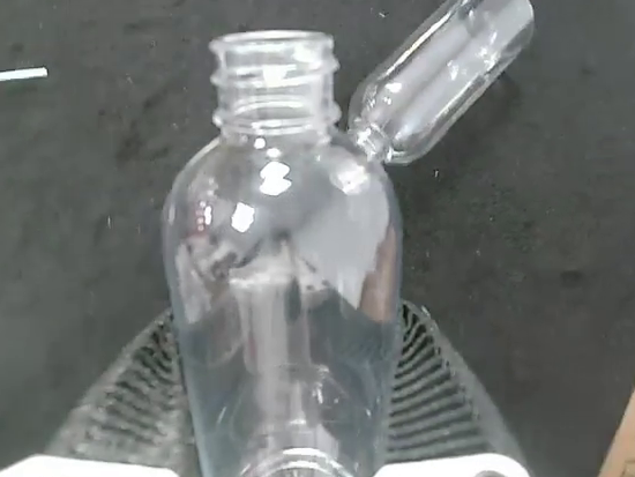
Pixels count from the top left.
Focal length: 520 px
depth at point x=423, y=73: 22.8cm
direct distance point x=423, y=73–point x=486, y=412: 15.9cm
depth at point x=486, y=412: 11.2cm
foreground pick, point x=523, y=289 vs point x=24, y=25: point x=523, y=289
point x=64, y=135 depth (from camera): 24.6cm
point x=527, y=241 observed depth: 23.6cm
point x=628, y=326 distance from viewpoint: 22.4cm
